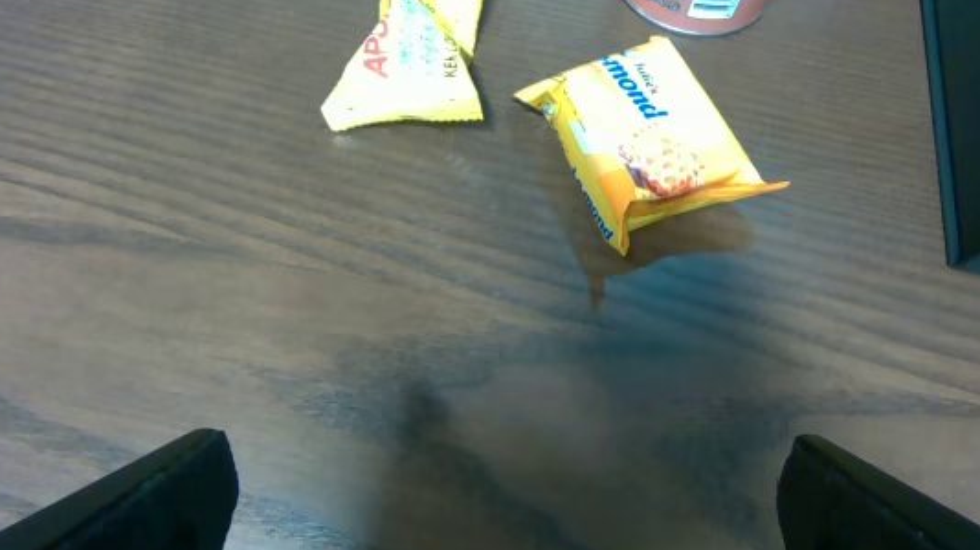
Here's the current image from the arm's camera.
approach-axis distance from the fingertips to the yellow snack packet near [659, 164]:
0.11 meters.
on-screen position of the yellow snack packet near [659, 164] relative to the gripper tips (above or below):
Above.
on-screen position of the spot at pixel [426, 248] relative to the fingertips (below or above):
Above.
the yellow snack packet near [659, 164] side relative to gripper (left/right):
Right.
